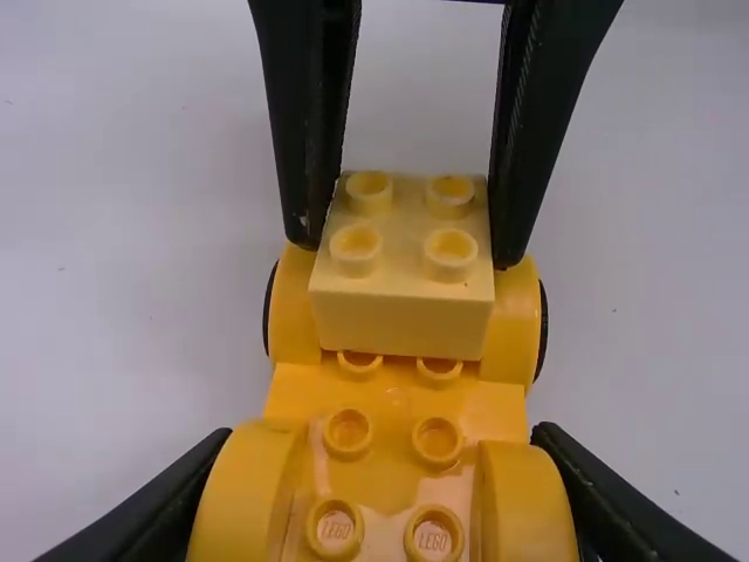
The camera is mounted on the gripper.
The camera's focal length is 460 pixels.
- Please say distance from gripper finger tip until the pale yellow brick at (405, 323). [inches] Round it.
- 1 inch
